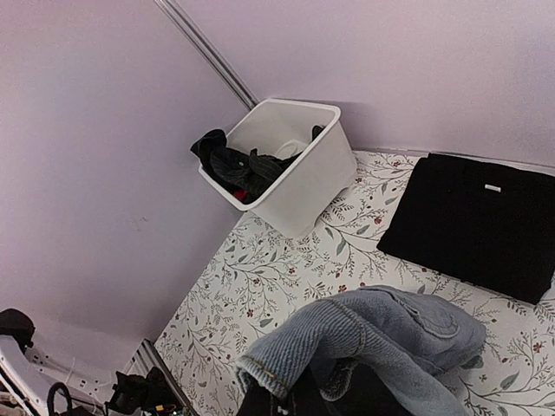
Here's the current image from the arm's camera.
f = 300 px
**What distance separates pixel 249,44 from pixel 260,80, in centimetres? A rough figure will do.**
Straight line: 11 centimetres.

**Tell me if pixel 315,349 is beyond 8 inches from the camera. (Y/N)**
N

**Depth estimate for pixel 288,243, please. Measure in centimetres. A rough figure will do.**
About 65 centimetres from the camera.

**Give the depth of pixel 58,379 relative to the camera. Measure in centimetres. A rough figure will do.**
Looks like 37 centimetres.

